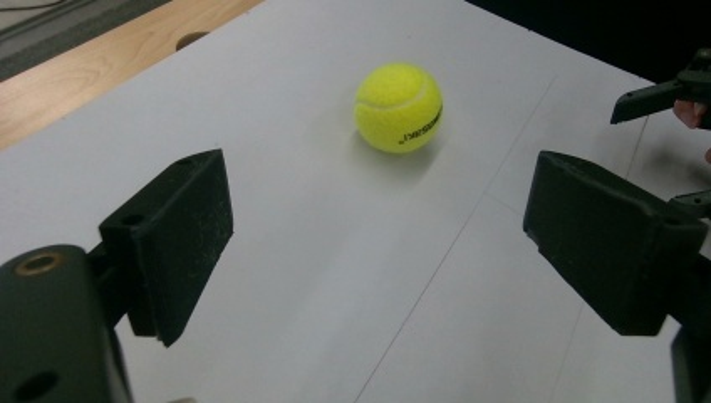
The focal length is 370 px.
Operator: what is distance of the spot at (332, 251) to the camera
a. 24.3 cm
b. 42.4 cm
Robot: a
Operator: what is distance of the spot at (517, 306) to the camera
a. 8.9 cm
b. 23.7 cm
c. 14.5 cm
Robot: b
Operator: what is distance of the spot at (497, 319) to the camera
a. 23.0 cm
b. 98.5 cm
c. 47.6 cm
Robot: a
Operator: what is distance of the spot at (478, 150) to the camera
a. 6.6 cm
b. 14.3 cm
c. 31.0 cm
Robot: c
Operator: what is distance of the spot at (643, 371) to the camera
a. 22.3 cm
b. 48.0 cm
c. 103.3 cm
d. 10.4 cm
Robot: a
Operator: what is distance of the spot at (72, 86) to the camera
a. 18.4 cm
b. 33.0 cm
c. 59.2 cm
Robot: b
